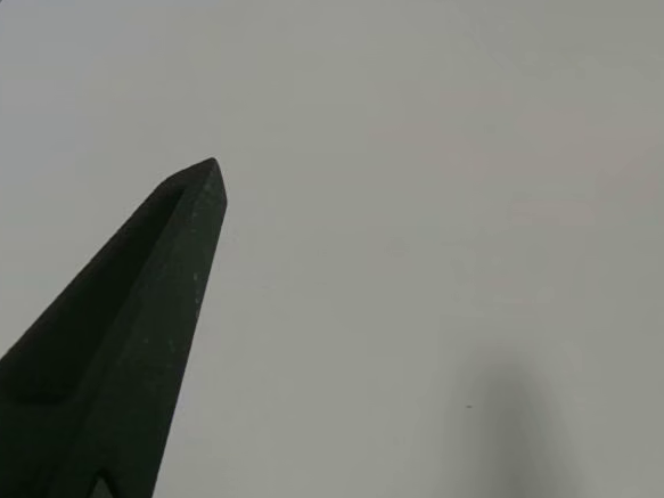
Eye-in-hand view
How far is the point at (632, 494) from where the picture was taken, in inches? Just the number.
6.7

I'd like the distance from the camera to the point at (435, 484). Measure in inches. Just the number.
7.1

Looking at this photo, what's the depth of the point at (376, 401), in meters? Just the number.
0.199

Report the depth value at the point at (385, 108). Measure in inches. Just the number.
11.1

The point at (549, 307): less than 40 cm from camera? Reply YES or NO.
YES.

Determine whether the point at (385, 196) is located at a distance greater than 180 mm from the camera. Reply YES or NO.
YES.

